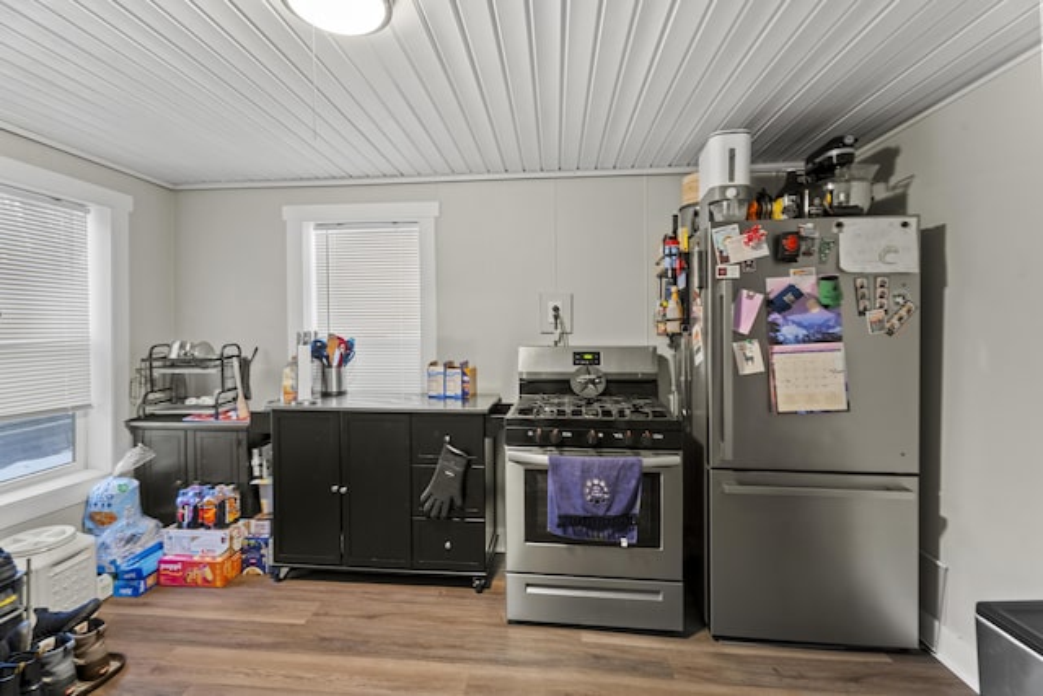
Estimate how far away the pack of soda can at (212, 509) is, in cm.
265.2
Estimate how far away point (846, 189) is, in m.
2.086
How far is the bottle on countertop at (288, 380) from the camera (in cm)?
274.8
